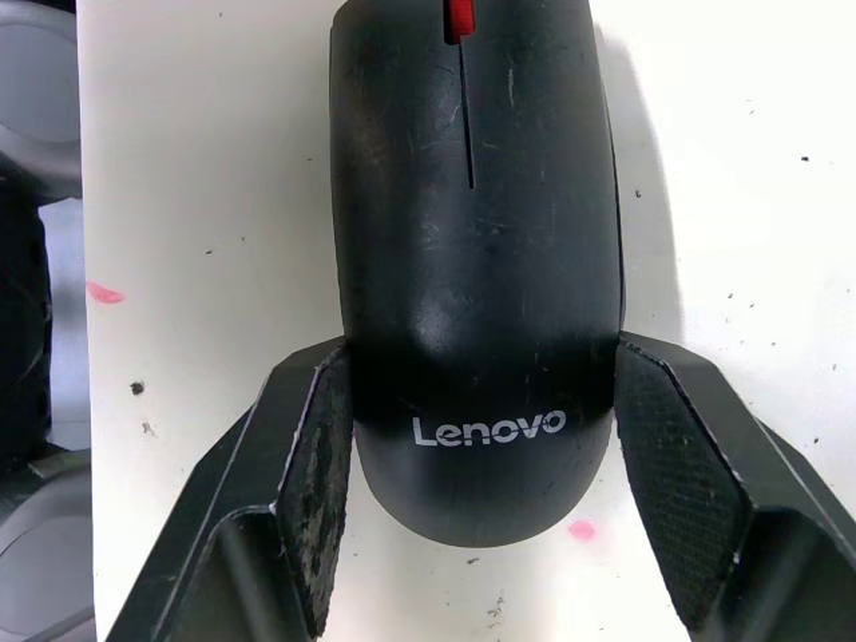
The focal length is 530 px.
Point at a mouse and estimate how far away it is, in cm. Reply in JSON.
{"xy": [476, 228], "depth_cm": 8.5}
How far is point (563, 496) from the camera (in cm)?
9.3
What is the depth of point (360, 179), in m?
0.094
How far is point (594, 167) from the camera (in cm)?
9.4
